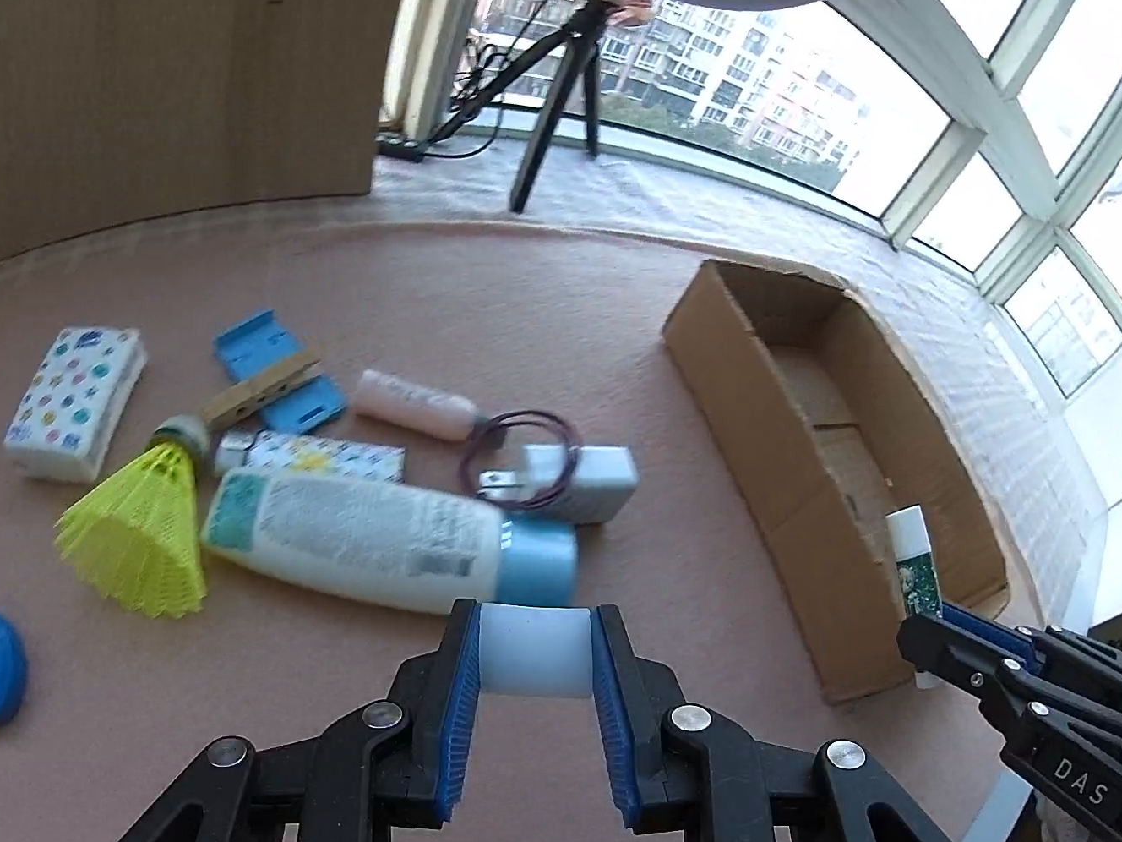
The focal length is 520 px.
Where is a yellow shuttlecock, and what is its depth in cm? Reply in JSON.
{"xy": [112, 553], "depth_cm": 14.1}
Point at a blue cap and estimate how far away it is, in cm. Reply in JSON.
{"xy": [535, 572], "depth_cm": 18.6}
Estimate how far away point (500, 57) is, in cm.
33.5
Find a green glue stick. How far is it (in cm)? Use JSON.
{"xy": [911, 545], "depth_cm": 15.1}
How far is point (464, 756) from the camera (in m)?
0.08
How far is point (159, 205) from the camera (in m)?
0.26
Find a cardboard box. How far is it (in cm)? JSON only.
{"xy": [808, 389], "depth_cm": 34.6}
